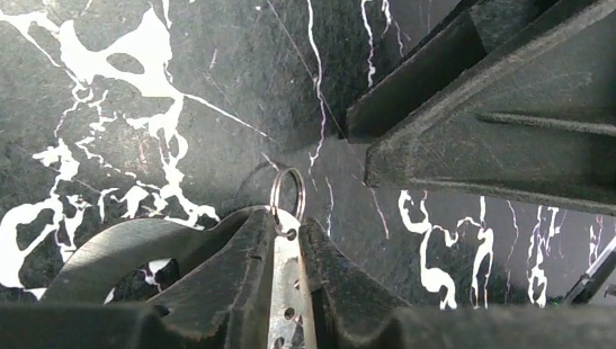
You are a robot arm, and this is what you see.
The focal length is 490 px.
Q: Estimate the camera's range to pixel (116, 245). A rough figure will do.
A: Its depth is about 13 cm.
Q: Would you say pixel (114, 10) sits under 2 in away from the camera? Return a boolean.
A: false
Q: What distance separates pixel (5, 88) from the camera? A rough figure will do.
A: 10 cm from the camera.
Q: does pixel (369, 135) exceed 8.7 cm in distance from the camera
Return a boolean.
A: true
